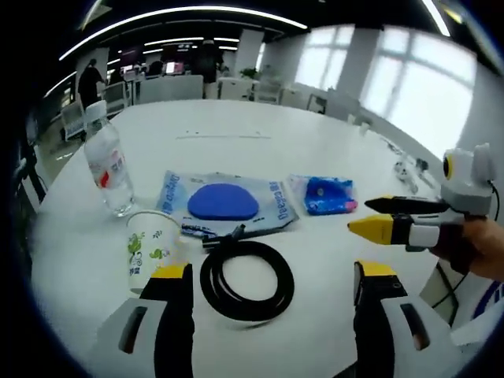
The camera sees the paper cup at pixel (153, 230) at a depth of 134 mm.
The distance between the lens and the blue disc is 251 mm.
